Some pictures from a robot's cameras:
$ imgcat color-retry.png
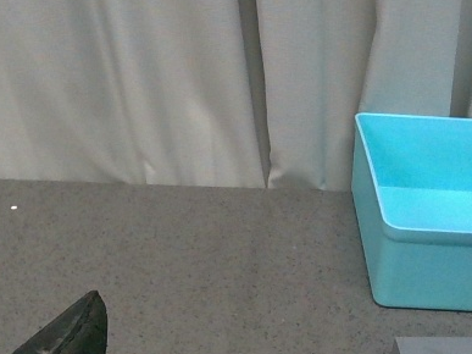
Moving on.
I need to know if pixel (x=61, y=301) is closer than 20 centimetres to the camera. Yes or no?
no
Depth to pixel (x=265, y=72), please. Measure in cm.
55.0
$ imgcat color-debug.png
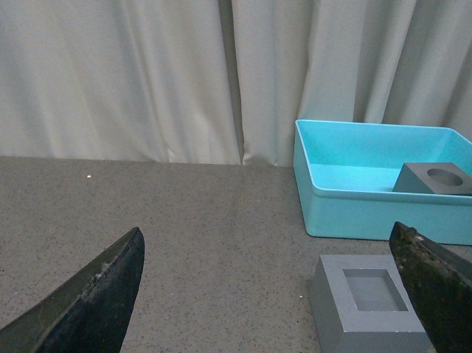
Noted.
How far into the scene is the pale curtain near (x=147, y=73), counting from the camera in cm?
53.8
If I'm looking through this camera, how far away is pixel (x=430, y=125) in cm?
61.6
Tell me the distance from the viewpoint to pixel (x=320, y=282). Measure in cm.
32.7
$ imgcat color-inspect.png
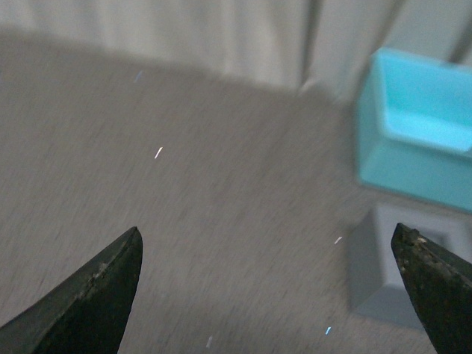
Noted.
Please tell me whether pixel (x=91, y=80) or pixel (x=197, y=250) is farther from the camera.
pixel (x=91, y=80)
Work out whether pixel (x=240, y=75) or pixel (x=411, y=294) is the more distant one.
pixel (x=240, y=75)
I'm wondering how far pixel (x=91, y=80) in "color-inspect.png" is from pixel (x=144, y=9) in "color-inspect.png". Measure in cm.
16.8
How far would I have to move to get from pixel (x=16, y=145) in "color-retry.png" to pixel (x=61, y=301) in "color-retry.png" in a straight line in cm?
26.2
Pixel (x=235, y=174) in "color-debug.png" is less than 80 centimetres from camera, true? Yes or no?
yes
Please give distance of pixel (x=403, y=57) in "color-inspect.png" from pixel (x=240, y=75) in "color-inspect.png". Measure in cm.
29.1
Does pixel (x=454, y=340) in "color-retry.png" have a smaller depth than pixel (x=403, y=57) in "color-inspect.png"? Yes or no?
yes
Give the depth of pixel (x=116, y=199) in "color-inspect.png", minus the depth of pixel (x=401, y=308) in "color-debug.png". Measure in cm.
9.9
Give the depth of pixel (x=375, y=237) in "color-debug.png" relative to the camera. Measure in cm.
45.5
